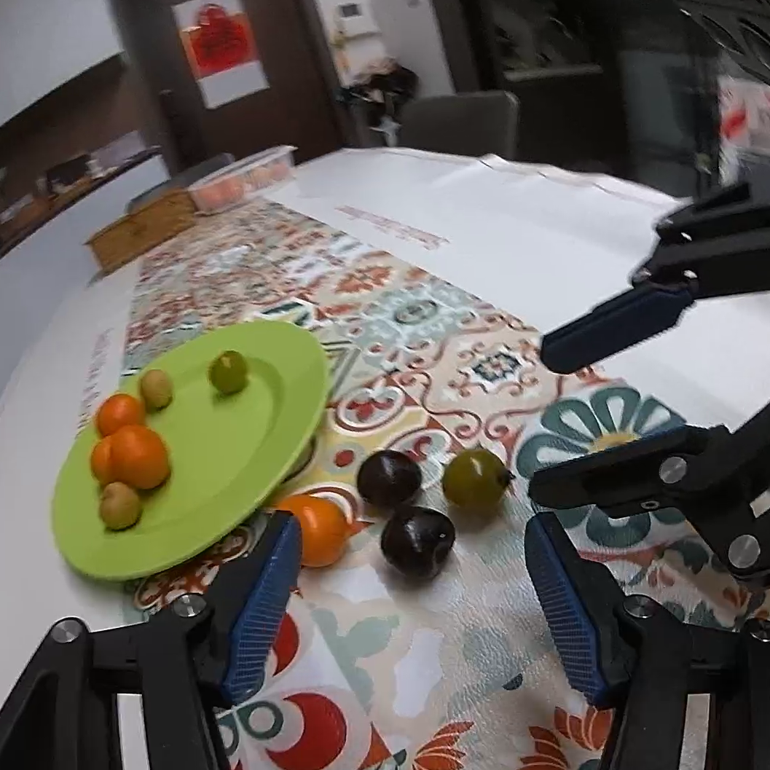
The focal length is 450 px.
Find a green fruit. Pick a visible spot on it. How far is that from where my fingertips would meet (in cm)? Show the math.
Where the fingertips would meet: at (411, 521), depth ≈ 13.1 cm
Green fruit: at (476, 480), depth ≈ 17.5 cm
Ahead = object depth − fingertip depth = 17.5 − 13.1 = 4.4 cm
Right of the fingertips ≈ 2.5 cm
Down from the fingertips ≈ -0.5 cm
Distance = √(ahead² + right² + down²) = √(4.4² + 2.5² + (-0.5)²) = 5.1 cm
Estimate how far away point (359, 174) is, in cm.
75.8
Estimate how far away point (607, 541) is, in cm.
16.2
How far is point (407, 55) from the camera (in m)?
1.722
